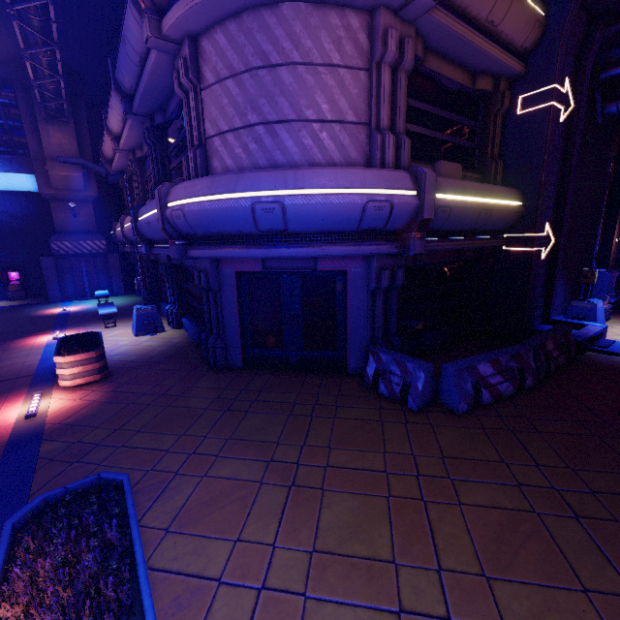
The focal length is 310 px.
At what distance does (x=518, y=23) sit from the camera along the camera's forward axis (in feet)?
25.0

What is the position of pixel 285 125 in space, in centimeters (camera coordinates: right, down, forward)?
(-50, -374, 629)

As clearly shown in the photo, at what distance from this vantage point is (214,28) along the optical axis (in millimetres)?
6395

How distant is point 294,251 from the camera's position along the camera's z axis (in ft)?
20.5

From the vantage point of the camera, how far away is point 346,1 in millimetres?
5828

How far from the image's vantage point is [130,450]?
5.18 metres

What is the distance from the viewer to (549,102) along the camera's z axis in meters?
8.33

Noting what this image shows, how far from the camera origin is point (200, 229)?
666cm

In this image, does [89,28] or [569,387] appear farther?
[89,28]

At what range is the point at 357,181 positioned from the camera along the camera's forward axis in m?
5.77

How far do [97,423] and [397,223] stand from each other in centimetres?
714

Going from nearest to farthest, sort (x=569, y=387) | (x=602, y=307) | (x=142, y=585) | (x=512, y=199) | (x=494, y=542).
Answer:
(x=142, y=585)
(x=494, y=542)
(x=569, y=387)
(x=512, y=199)
(x=602, y=307)

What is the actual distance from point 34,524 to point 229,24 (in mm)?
8462

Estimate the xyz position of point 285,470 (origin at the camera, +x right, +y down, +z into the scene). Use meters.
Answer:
(-0.37, 2.40, 4.65)

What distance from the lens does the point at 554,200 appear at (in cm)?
996

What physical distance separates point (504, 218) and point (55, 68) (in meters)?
17.5

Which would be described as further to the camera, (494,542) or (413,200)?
(413,200)

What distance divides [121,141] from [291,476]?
15.6 m

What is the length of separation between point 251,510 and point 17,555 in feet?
7.36

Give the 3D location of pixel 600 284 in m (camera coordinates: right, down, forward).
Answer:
(10.52, -0.93, 11.24)

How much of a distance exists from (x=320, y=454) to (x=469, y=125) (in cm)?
967

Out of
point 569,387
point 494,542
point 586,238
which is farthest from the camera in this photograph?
point 586,238

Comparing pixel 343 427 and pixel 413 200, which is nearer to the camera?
pixel 343 427
